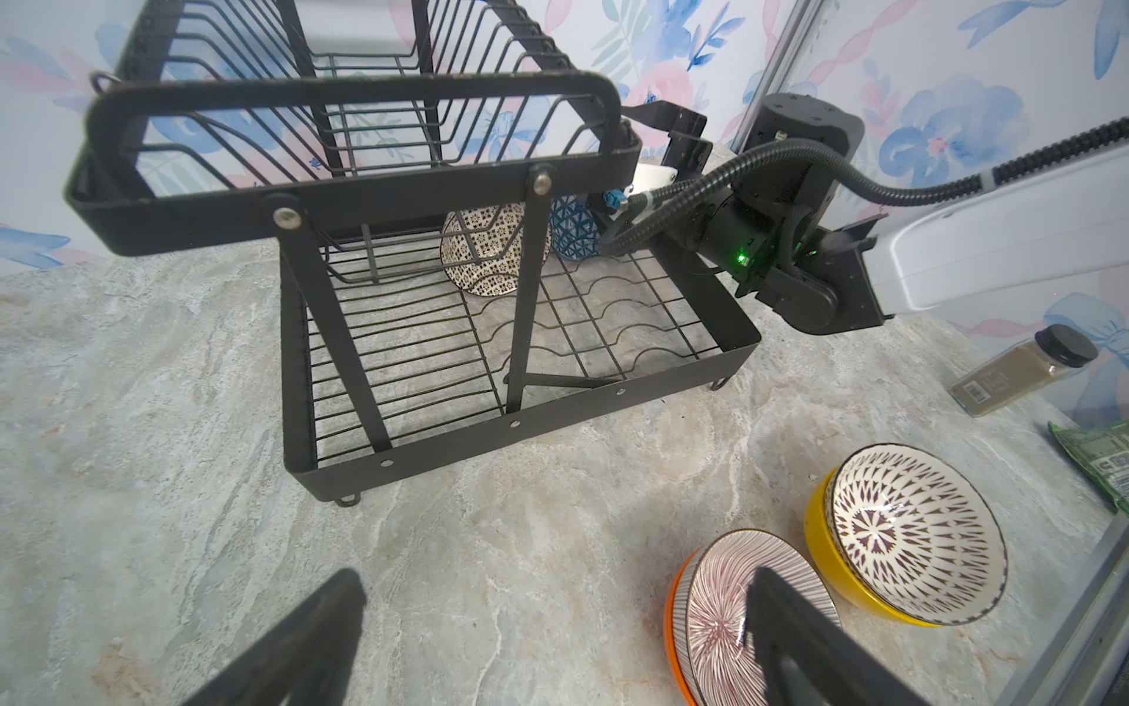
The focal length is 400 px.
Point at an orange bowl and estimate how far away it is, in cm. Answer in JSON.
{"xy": [670, 629], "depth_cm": 24.9}
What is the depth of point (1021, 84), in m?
0.47
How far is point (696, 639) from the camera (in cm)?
26.8
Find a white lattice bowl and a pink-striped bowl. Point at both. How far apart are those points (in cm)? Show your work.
White lattice bowl: pixel (910, 537), depth ≈ 31.9 cm
Pink-striped bowl: pixel (715, 610), depth ≈ 28.1 cm
Offset across the image ≈ 17.7 cm
Depth offset = 31.9 − 28.1 = 3.8 cm
Straight-line distance = √(offset across the image² + depth offset²) = √(17.7² + 3.8²) = 18.1 cm
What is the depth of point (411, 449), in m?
0.29
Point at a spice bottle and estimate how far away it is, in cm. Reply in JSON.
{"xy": [1021, 373], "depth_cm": 41.5}
